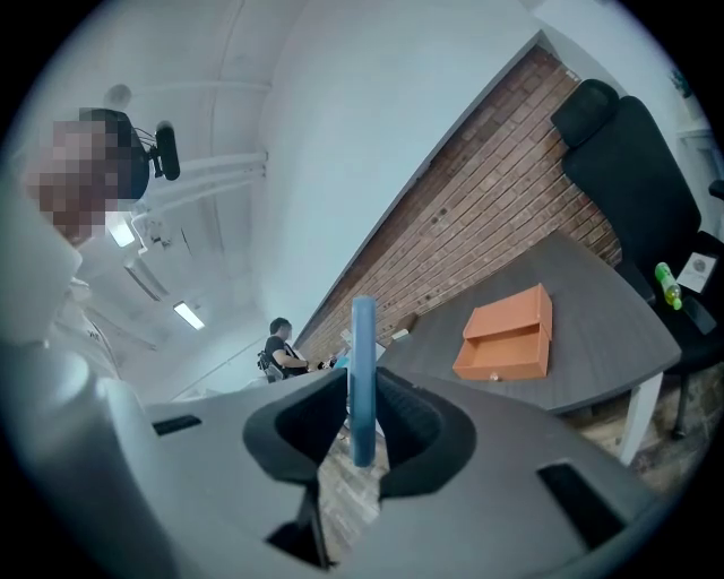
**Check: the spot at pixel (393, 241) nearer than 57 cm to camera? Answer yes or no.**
No

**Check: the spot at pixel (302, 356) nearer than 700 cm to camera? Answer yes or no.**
Yes

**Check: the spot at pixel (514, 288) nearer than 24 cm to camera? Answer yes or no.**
No

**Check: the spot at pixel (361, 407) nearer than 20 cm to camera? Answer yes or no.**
Yes

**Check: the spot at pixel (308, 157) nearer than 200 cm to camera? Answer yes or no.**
Yes

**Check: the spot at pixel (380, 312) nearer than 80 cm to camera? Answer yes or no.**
No

